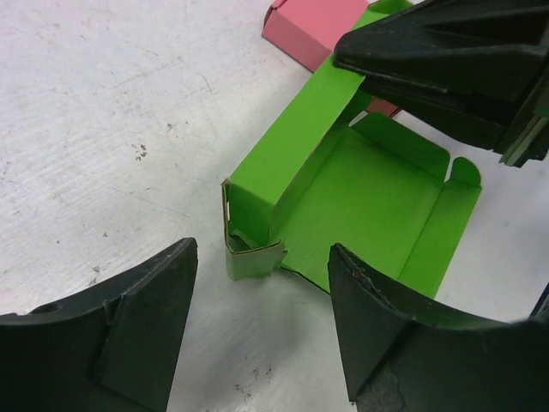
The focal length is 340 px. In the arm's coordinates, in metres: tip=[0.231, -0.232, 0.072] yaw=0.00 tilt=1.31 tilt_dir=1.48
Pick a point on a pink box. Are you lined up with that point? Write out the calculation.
Pink box: pixel (305, 29)
Spot straight below the gripper: (250, 259)
Offset right in the picture ≈ 0.037 m
Offset up in the picture ≈ 0.184 m
Picture right, in the arm's axes = (cos(yaw), sin(yaw)) = (cos(0.00), sin(0.00)) = (1.000, 0.000)
Picture up, in the arm's axes = (-sin(yaw), cos(yaw)) = (0.000, 1.000)
Move = offset right × picture right + offset up × picture up = 0.037 × (1.000, 0.000) + 0.184 × (0.000, 1.000) = (0.037, 0.184) m
Goal = tip + move = (0.231, -0.232) + (0.037, 0.184) = (0.268, -0.048) m
Distance to move = √(0.037² + 0.184²) = 0.188 m
Lined up (within 0.02 m)? 0.188 ≥ 0.02, so no
